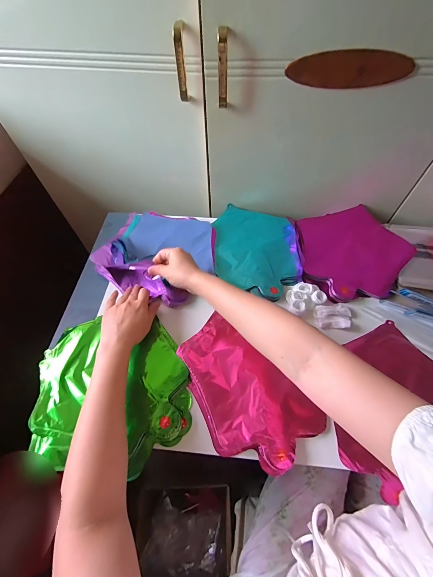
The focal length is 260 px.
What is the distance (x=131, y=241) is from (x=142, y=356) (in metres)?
0.265

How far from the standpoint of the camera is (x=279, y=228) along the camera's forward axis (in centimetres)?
60.9

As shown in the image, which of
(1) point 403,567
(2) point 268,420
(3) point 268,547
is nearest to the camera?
(1) point 403,567

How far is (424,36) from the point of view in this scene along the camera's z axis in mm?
504

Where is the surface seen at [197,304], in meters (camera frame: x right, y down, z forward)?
(-0.037, 0.031, 0.511)

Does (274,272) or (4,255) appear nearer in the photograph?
(274,272)

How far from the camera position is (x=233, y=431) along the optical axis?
0.381 m

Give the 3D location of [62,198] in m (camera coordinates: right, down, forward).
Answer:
(-0.441, -0.259, 0.749)

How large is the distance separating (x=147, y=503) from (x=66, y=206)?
873mm

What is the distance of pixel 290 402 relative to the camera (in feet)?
1.327

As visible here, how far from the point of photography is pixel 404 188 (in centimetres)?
60.3

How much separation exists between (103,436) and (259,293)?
340 millimetres

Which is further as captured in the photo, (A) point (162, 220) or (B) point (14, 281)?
(B) point (14, 281)

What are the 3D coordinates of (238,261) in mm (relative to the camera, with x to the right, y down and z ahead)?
(47, -57, 555)

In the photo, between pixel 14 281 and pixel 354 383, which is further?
pixel 14 281

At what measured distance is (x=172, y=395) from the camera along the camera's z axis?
409mm

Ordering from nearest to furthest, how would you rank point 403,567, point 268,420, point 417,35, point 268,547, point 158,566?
point 403,567 → point 268,420 → point 268,547 → point 417,35 → point 158,566

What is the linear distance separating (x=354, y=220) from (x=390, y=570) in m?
0.605

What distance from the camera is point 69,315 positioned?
53.2cm

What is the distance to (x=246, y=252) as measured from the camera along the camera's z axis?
0.567 metres

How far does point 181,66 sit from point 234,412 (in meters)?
0.557

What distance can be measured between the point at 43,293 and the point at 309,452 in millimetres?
805

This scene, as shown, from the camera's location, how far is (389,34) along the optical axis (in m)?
0.567
